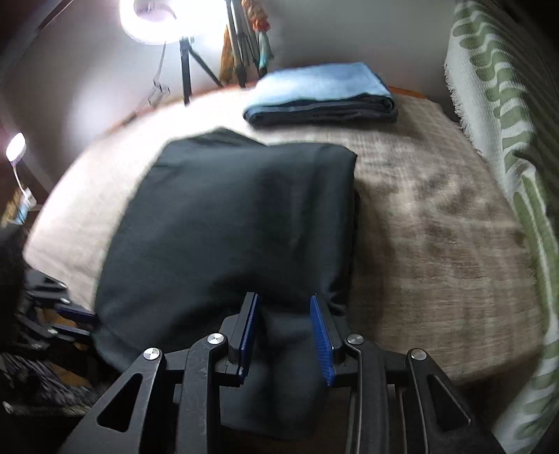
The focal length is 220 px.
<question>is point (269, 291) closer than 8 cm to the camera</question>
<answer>No</answer>
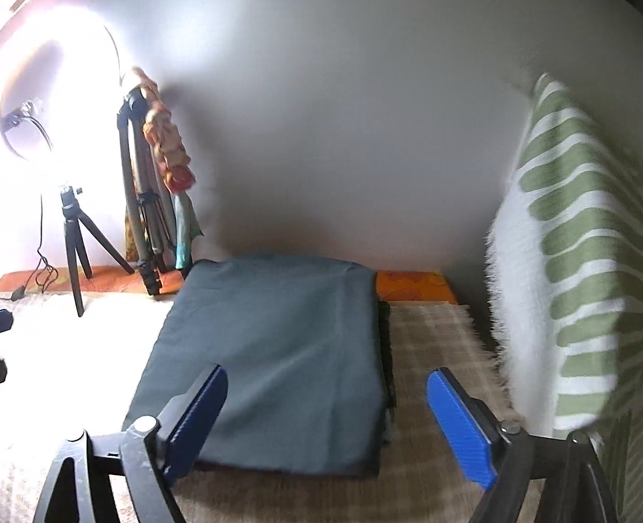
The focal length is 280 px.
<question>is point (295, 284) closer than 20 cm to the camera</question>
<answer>No</answer>
